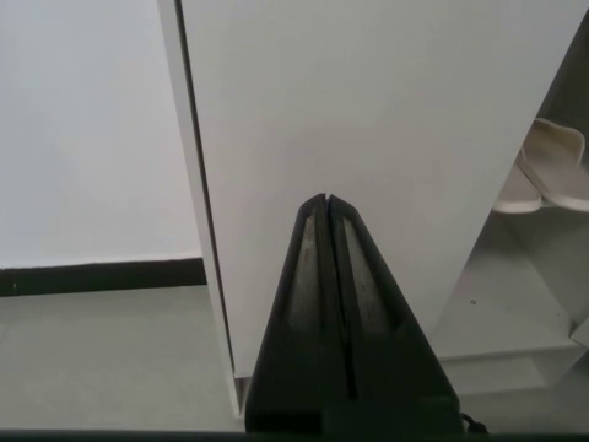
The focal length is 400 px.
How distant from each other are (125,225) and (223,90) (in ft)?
1.607

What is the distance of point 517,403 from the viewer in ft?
2.078

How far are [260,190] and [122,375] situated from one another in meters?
0.509

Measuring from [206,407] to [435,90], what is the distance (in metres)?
0.557

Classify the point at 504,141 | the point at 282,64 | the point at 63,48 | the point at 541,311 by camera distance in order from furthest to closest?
the point at 541,311, the point at 63,48, the point at 504,141, the point at 282,64

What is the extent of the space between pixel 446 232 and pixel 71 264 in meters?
0.629

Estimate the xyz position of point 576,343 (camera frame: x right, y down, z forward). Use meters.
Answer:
(0.390, 0.169, 0.546)

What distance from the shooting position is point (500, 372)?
2.116 ft

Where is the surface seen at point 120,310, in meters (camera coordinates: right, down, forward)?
(-0.313, 0.160, 0.713)

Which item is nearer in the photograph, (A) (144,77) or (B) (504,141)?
(B) (504,141)

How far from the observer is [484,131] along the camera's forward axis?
0.939 ft

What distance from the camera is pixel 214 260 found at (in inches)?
12.80

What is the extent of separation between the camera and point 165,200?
629 mm

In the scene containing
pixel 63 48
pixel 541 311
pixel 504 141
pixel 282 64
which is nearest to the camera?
pixel 282 64

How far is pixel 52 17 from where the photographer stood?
0.446 meters

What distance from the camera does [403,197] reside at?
31.7cm

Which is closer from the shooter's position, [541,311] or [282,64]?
[282,64]

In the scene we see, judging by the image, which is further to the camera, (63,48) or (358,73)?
(63,48)

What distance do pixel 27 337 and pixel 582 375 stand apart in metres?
0.953

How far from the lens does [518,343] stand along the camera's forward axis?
551 millimetres

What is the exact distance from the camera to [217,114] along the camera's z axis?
0.795 feet

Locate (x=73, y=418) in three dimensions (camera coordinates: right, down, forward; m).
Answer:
(-0.332, 0.295, 0.588)

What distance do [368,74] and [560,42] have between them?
0.123 meters
